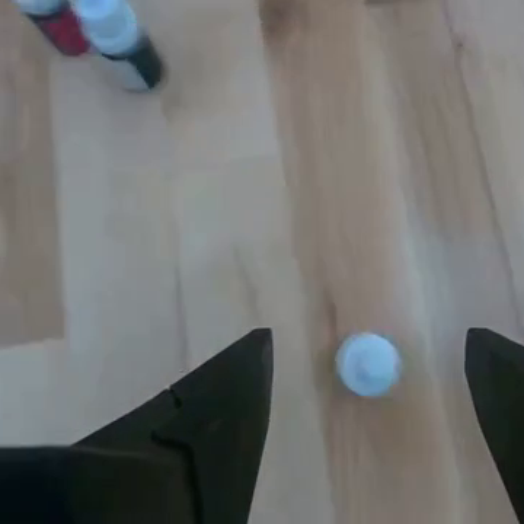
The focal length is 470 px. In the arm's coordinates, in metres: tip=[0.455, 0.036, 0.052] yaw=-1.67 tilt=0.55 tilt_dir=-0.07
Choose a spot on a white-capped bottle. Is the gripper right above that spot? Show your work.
White-capped bottle: at (366, 363)
Spot straight below the gripper: (362, 346)
Error right in the picture: about 0.000 m
Error up in the picture: about -0.004 m
Picture right, in the arm's axes = (cos(yaw), sin(yaw)) = (cos(-1.67), sin(-1.67)) = (-0.099, -0.995)
Picture up, in the arm's axes = (-sin(yaw), cos(yaw)) = (0.995, -0.099)
Move = error right * picture right + error up * picture up = 0.000 * (-0.099, -0.995) + (-0.004) * (0.995, -0.099) = (-0.004, 0.000) m
New position = tip + move = (0.455, 0.036) + (-0.004, 0.000) = (0.451, 0.036) m
Distance to move = sqrt((-0.004)^2 + 0.000^2) = 0.004 m
Lined up (within 0.02 m)? 0.004 < 0.02, so yes
